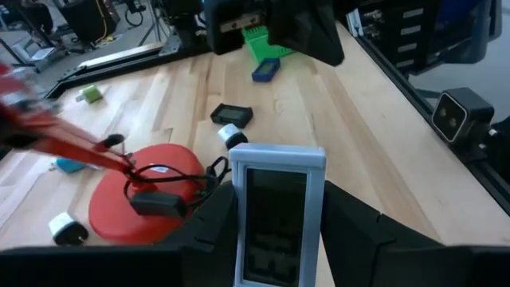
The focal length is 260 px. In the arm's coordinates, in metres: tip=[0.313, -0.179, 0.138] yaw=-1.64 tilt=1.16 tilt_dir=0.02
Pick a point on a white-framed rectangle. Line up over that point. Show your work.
White-framed rectangle: at (253, 156)
Spot straight below the gripper: (281, 191)
Offset right in the picture ≈ -0.007 m
Offset up in the picture ≈ -0.003 m
Picture right, in the arm's axes = (cos(yaw), sin(yaw)) = (cos(-1.64), sin(-1.64)) = (-0.069, -0.998)
Picture up, in the arm's axes = (-sin(yaw), cos(yaw)) = (0.998, -0.069)
Move = offset right × picture right + offset up × picture up = -0.007 × (-0.069, -0.998) + (-0.003) × (0.998, -0.069) = (-0.003, 0.007) m
Target = tip + move = (0.313, -0.179) + (-0.003, 0.007) = (0.310, -0.172) m
Length of the move = √((-0.003)² + 0.007²) = 0.008 m
Lined up before moving (within 0.02 m)? 0.008 < 0.02, so yes
